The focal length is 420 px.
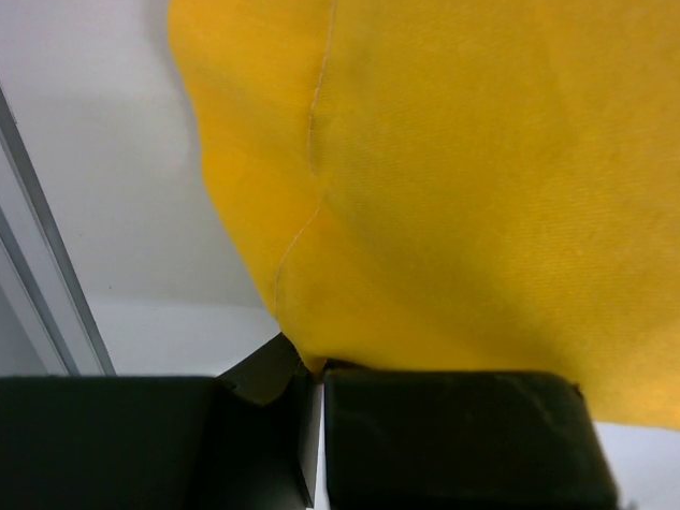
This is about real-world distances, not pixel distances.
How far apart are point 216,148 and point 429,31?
0.208 ft

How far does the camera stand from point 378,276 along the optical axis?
0.08 meters

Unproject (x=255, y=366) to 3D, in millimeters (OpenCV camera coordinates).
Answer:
(-17, 23, 84)

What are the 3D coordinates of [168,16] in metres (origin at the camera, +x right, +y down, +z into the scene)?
(-0.038, -0.053, 0.094)

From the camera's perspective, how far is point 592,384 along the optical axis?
6.9 centimetres

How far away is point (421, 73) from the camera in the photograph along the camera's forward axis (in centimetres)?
6.9

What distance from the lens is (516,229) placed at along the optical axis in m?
0.07

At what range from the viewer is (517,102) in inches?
2.53

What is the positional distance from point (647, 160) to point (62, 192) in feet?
0.46

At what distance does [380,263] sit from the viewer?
0.08 m

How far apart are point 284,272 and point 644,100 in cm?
7.2

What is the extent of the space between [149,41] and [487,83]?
0.08 metres

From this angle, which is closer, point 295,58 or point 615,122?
point 615,122

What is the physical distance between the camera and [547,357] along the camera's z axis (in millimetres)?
70

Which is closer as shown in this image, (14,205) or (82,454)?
(82,454)

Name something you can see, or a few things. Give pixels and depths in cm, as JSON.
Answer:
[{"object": "pillowcase", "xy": [480, 190], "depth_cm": 6.8}, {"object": "rail", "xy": [38, 264], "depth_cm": 13.9}]

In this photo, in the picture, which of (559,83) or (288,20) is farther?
(288,20)

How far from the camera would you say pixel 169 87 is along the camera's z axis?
0.354 feet
